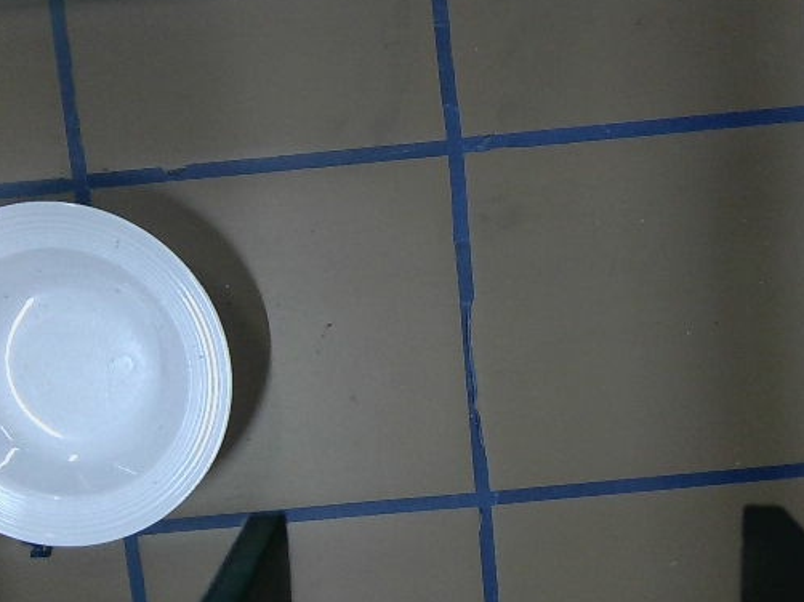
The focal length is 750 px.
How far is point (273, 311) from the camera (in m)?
0.495
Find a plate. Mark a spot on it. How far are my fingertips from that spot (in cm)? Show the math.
Where the fingertips would meet: pixel (509, 525), depth ≈ 16.0 cm
Plate: pixel (74, 372), depth ≈ 49.3 cm
Ahead = object depth - fingertip depth = 49.3 - 16.0 = 33.3 cm
Right of the fingertips ≈ -26.4 cm
Down from the fingertips ≈ 1.8 cm
Distance = √(ahead² + right² + down²) = √(33.3² + (-26.4)² + 1.8²) = 42.5 cm
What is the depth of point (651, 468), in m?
0.508
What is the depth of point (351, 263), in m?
0.492
